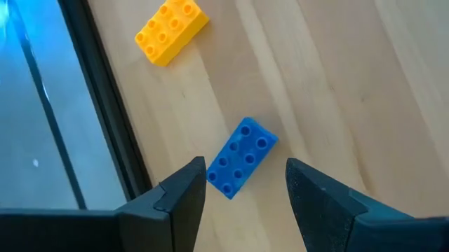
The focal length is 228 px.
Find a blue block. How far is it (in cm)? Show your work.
Location: (242, 158)
Opposite edges: (217, 188), (262, 127)
Apparent span = √((262 - 217)² + (188 - 127)²) = 76 px
Actual span ≈ 6.4 cm
Distance = focal length · actual span / apparent span = 228 · 6.4 / 76 = 19.2 cm
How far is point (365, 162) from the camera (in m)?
0.172
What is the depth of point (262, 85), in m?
0.195
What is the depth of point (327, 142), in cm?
18.0
